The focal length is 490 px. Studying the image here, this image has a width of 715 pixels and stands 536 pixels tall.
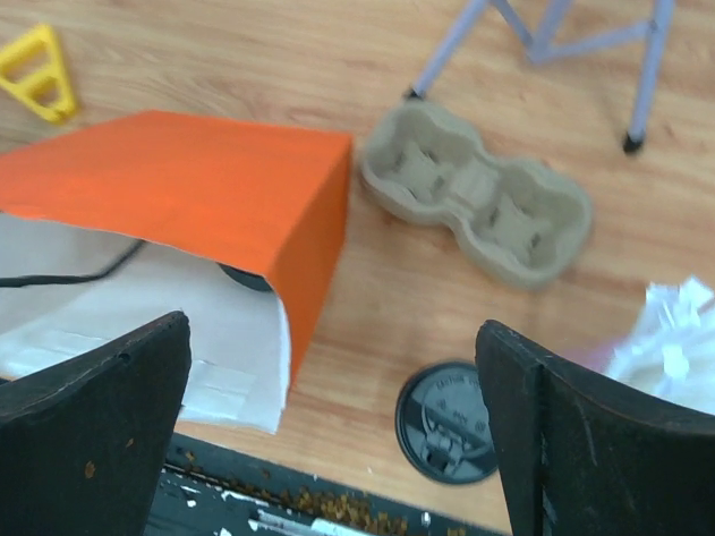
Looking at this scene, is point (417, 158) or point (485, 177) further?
point (417, 158)

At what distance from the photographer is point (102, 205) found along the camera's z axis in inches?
10.22

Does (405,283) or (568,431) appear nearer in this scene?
(568,431)

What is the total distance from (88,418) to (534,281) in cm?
39.2

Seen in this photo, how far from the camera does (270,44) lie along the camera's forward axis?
0.57m

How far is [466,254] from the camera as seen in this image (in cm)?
49.8

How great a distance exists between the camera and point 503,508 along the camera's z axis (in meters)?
0.45

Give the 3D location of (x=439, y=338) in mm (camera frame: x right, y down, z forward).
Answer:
(81, 70, 484)

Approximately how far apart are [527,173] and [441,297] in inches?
5.68

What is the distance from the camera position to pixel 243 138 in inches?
16.04

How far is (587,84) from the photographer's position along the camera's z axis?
1.793 feet

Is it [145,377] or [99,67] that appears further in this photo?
[99,67]

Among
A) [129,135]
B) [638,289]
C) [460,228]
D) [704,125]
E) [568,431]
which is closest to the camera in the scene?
[568,431]

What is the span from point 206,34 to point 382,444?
1.659 ft

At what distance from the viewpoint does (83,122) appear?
1.811 feet

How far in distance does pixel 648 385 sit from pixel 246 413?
235 mm

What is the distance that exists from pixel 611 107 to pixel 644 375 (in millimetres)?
373

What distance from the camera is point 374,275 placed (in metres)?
0.50

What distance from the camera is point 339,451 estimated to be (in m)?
0.46

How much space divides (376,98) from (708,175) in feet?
1.20

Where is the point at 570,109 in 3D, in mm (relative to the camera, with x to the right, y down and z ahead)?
(237, -177, 540)

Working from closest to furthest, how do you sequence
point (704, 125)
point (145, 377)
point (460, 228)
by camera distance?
1. point (145, 377)
2. point (460, 228)
3. point (704, 125)

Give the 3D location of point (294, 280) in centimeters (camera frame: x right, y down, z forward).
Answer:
(-3.7, 0.7, 28.3)
